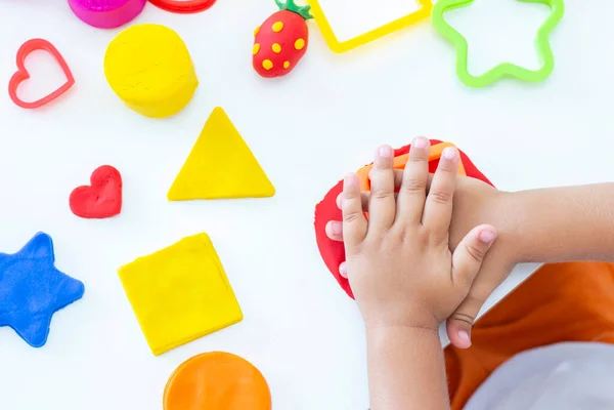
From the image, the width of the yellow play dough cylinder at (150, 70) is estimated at 5.6 cm.
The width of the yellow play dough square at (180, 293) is 5.6 cm.
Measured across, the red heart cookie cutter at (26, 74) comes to 4.1 cm.
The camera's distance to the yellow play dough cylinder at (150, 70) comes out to 54.0 cm.
